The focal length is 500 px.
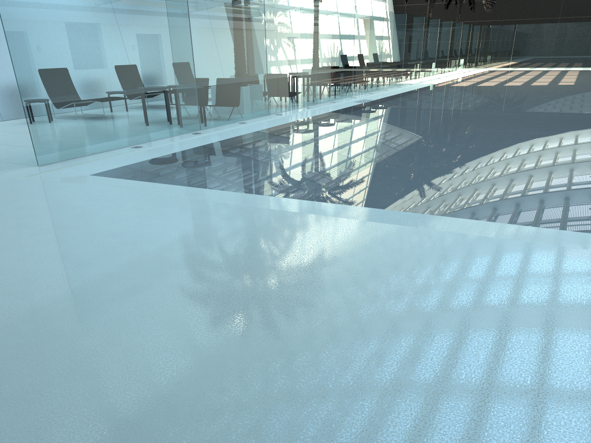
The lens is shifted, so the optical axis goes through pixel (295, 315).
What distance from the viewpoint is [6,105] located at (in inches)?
504

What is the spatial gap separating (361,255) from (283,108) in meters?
10.6

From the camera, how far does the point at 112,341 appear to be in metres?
2.86

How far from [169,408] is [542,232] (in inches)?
147

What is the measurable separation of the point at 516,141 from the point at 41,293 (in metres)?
8.31

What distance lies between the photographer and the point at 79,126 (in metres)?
7.89

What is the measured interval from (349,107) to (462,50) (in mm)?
20774

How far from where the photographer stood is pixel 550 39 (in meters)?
33.2

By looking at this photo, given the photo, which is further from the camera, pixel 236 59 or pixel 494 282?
pixel 236 59

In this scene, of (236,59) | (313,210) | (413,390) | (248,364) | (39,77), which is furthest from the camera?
(236,59)

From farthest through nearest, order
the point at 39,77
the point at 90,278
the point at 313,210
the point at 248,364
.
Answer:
the point at 39,77, the point at 313,210, the point at 90,278, the point at 248,364

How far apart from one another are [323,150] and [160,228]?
4475 millimetres

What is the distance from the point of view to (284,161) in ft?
24.9

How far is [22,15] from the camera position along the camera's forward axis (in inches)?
266

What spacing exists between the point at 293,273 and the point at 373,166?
4.06 m

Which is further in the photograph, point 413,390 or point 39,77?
point 39,77

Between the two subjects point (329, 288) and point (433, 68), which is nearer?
point (329, 288)

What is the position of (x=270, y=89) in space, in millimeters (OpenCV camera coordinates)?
(-625, -5611, 12520)

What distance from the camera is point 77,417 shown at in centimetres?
227

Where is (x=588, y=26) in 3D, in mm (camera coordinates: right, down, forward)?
(18681, -18359, 32029)

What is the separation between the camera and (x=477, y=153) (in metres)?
7.86

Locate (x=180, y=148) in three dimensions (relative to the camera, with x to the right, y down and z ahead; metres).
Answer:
(-2.00, -2.91, 8.79)

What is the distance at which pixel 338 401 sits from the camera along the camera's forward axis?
2334mm
